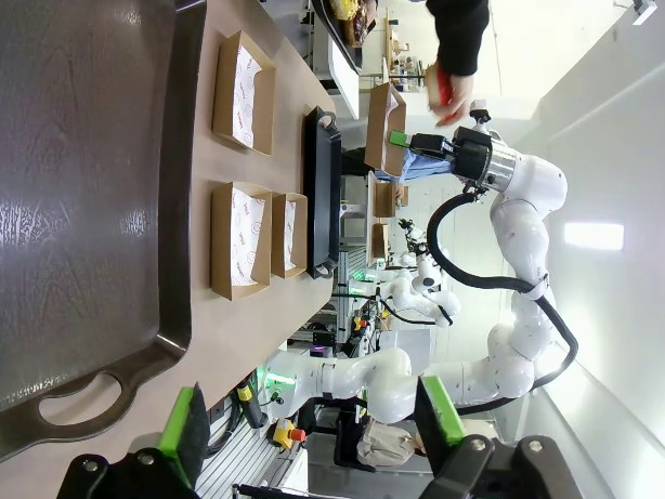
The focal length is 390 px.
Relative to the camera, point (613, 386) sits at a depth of 6.8 ft.
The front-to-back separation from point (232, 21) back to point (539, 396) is 9.5 ft.
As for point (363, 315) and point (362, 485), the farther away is point (362, 485).
